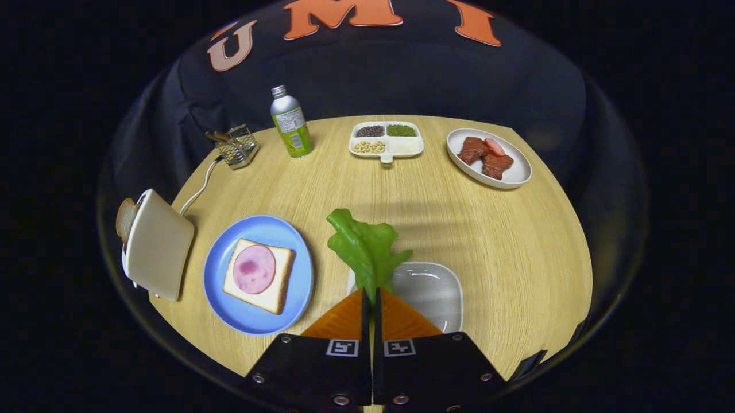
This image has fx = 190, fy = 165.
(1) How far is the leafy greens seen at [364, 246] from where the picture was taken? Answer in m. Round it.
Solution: It's roughly 0.16 m from the lens.
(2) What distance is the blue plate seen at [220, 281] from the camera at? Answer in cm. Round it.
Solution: Roughly 21 cm from the viewpoint.
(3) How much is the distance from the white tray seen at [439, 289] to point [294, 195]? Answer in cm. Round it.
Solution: That's roughly 29 cm.
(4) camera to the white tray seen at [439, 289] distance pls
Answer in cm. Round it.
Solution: Roughly 20 cm from the viewpoint.
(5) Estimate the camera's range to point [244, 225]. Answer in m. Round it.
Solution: It's roughly 0.26 m from the lens.
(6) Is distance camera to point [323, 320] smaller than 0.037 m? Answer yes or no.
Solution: no
